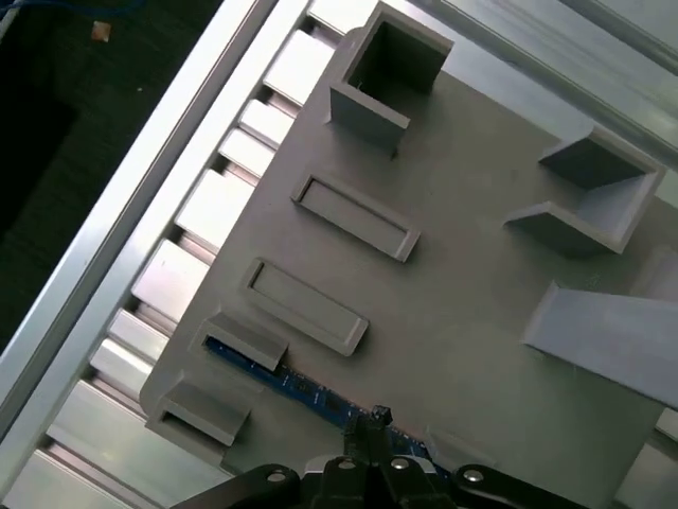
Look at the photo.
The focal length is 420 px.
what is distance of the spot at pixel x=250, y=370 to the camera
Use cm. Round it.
17 centimeters.
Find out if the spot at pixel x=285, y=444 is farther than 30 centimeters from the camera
No.
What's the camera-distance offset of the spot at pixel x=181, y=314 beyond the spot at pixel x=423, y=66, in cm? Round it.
3 centimeters.
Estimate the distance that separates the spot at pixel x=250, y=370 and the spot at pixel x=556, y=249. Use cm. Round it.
14 centimeters.
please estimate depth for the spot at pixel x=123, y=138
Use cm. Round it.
96 centimeters.
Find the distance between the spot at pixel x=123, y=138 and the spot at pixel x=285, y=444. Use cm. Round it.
97 centimeters.
